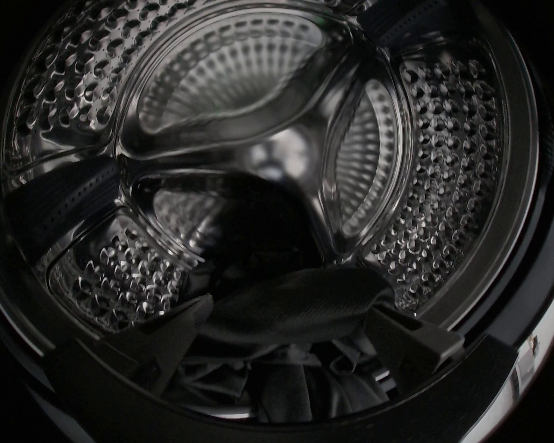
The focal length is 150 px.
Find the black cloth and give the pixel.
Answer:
[300, 305]

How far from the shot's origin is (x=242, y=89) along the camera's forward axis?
0.458ft

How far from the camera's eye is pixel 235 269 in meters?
0.198

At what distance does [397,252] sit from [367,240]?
0.074m

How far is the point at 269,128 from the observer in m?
0.156

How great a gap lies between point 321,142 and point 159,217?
26.7cm

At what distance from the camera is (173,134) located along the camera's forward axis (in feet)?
0.505

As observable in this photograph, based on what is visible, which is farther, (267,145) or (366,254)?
(366,254)

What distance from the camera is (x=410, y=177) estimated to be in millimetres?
225

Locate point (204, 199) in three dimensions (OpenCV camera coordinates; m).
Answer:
(-0.106, -0.032, 0.206)

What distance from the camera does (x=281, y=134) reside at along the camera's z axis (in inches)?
6.31

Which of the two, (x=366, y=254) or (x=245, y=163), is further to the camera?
(x=366, y=254)

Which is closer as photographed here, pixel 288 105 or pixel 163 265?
pixel 288 105

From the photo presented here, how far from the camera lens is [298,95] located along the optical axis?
14.3cm

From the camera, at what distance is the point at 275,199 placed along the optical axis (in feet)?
0.696

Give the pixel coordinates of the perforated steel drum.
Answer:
[451, 144]

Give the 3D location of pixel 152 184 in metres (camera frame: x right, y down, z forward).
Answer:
(-0.187, -0.055, 0.182)

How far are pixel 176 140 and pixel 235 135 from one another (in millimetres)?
82

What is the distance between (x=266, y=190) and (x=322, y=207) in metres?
0.093
